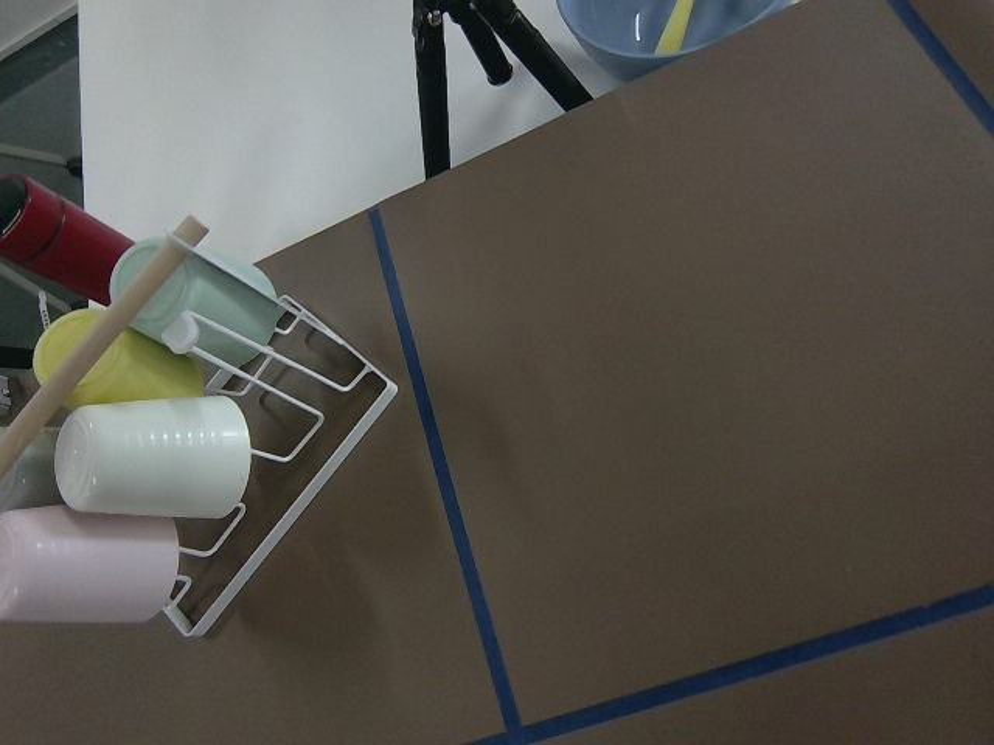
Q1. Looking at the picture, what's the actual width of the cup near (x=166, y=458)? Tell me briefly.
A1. The real-world width of the cup near (x=166, y=458) is close to 6.4 cm.

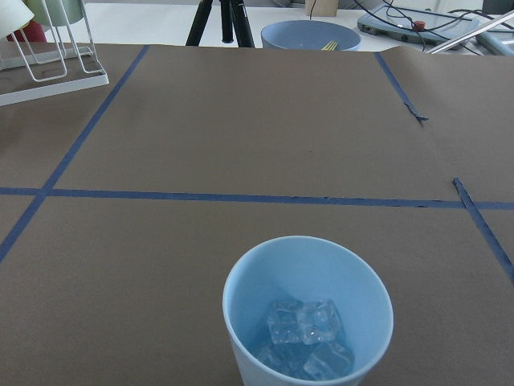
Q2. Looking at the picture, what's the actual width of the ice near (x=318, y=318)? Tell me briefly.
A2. The real-world width of the ice near (x=318, y=318) is close to 2.3 cm.

